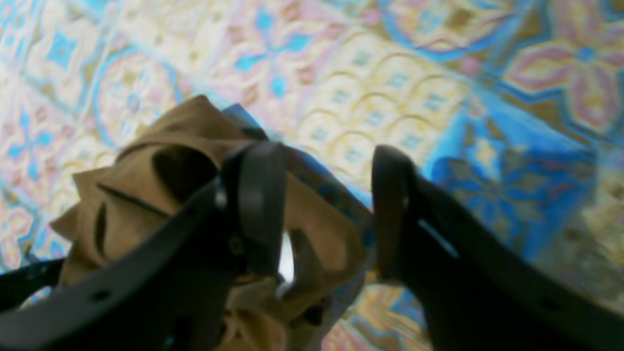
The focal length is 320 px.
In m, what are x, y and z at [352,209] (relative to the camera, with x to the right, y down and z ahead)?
(0.028, 0.024, 0.221)

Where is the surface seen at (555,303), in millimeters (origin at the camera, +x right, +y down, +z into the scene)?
(42, 22, 52)

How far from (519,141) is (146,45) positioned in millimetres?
280

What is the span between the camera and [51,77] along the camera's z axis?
28.7cm

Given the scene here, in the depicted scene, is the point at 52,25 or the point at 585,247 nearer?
the point at 585,247

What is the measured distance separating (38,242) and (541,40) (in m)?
0.44

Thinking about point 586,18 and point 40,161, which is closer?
point 586,18

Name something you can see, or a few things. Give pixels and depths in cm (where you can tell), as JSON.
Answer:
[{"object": "t-shirt", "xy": [184, 161]}, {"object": "table", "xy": [356, 81], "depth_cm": 21.6}]

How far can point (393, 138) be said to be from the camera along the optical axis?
211 mm

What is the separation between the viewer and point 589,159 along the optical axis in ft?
0.60

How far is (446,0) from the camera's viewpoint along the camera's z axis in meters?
0.20

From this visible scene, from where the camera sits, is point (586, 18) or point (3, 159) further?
point (3, 159)

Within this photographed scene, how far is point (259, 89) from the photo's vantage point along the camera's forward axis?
9.21 inches

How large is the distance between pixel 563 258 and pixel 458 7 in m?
0.17

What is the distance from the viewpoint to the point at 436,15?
20.0cm

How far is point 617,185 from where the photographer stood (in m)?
0.18

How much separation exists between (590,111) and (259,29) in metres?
0.22

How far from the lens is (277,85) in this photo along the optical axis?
0.755 ft
